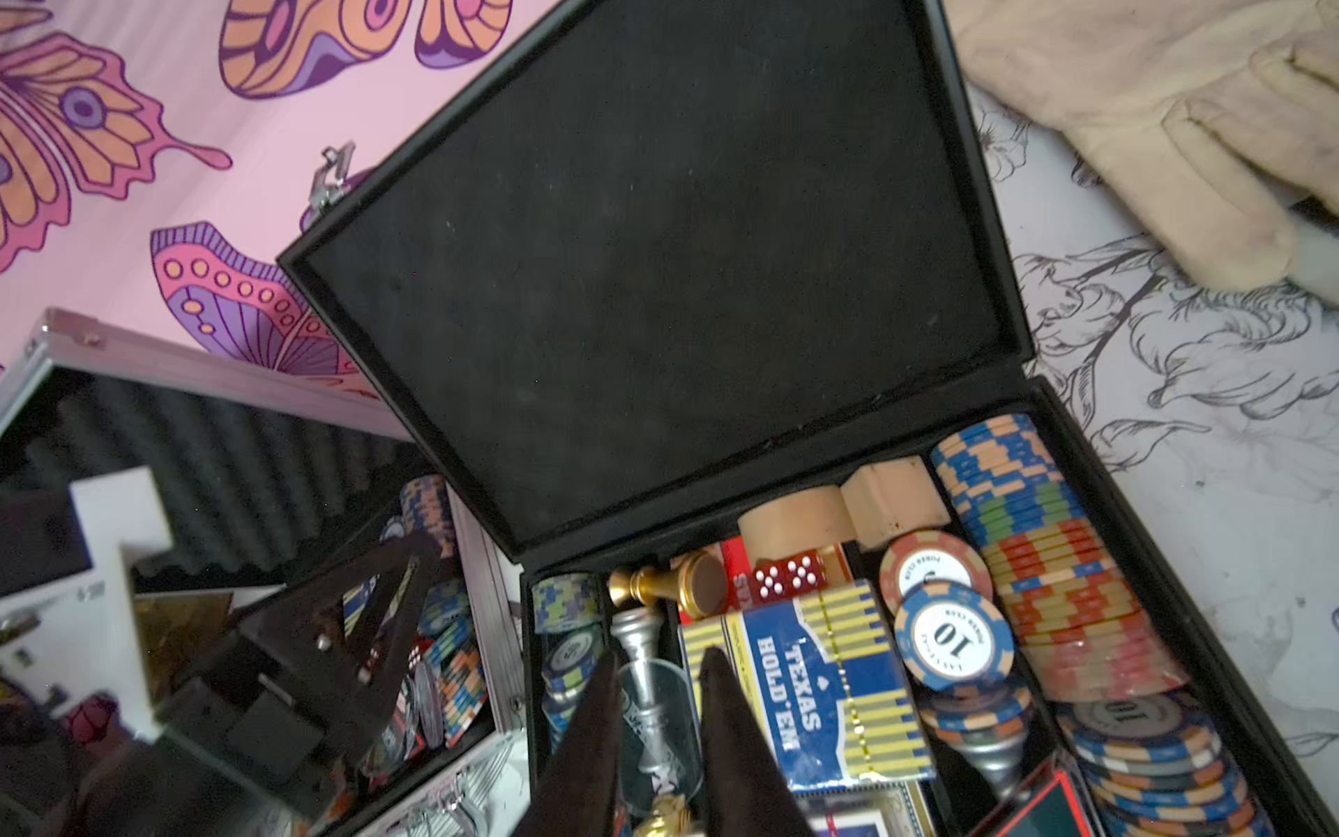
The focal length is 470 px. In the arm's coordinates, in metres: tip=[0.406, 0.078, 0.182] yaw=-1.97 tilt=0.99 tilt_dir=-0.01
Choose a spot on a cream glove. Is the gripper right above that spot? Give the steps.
Cream glove: at (1169, 85)
Where the gripper would land: (814, 656)
Offset right in the picture ≈ 0.186 m
Offset up in the picture ≈ 0.225 m
Picture right, in the arm's axes = (cos(yaw), sin(yaw)) = (cos(-1.97), sin(-1.97)) = (-0.389, -0.921)
Picture up, in the arm's axes = (-sin(yaw), cos(yaw)) = (0.921, -0.389)
Move = offset right × picture right + offset up × picture up = 0.186 × (-0.389, -0.921) + 0.225 × (0.921, -0.389) = (0.135, -0.259) m
New position = tip + move = (0.406, 0.078) + (0.135, -0.259) = (0.541, -0.181) m
Length of the move = √(0.135² + (-0.259)²) = 0.292 m
Lined up (within 0.02 m)? 0.292 ≥ 0.02, so no
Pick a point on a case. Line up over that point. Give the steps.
Case: at (667, 291)
Where the gripper would land: (814, 656)
Offset right in the picture ≈ -0.035 m
Offset up in the picture ≈ 0.147 m
Picture right, in the arm's axes = (cos(yaw), sin(yaw)) = (cos(-1.97), sin(-1.97)) = (-0.389, -0.921)
Picture up, in the arm's axes = (-sin(yaw), cos(yaw)) = (0.921, -0.389)
Move = offset right × picture right + offset up × picture up = -0.035 × (-0.389, -0.921) + 0.147 × (0.921, -0.389) = (0.149, -0.025) m
New position = tip + move = (0.406, 0.078) + (0.149, -0.025) = (0.555, 0.053) m
Length of the move = √(0.149² + (-0.025)²) = 0.151 m
Lined up before moving (within 0.02 m)? 0.151 ≥ 0.02, so no
